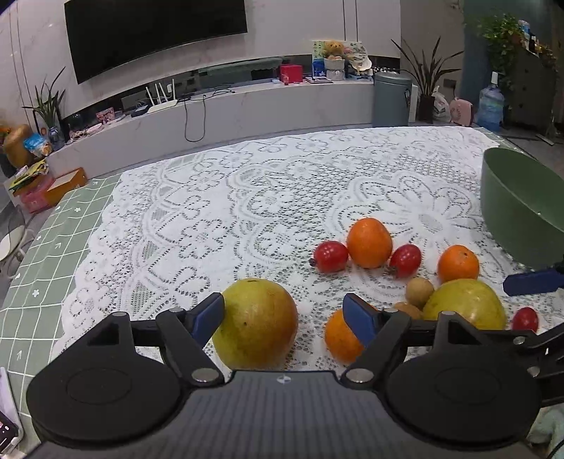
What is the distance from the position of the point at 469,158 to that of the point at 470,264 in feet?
1.172

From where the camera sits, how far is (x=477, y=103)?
1886mm

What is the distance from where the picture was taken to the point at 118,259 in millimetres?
283

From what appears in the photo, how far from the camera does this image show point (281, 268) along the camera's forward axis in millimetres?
256

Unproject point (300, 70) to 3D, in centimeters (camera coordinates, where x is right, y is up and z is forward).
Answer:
(11.5, 111.5, 151.9)

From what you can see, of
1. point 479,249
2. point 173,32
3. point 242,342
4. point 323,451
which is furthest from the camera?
point 173,32

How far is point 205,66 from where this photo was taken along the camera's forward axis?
1.467 m

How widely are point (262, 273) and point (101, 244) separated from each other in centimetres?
24.4

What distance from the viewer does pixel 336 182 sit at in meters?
0.369

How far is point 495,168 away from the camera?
280 mm

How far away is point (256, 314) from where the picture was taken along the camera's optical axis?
15.9cm

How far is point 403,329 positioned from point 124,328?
0.331 ft

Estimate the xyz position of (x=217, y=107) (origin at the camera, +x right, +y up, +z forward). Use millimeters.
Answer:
(-406, 790, 1455)

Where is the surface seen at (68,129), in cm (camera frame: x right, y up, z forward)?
(-170.6, 84.5, 144.3)

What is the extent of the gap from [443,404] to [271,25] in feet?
6.444

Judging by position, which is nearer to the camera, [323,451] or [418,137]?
[323,451]

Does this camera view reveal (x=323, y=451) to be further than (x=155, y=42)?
No

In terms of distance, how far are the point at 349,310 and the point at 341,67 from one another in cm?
190.5

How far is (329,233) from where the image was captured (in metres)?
0.290

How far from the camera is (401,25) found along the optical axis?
55.77 inches

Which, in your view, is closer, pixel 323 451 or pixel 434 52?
pixel 323 451

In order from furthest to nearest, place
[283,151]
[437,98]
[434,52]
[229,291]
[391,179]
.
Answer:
[437,98]
[434,52]
[283,151]
[391,179]
[229,291]

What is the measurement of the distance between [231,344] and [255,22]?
1.896 m
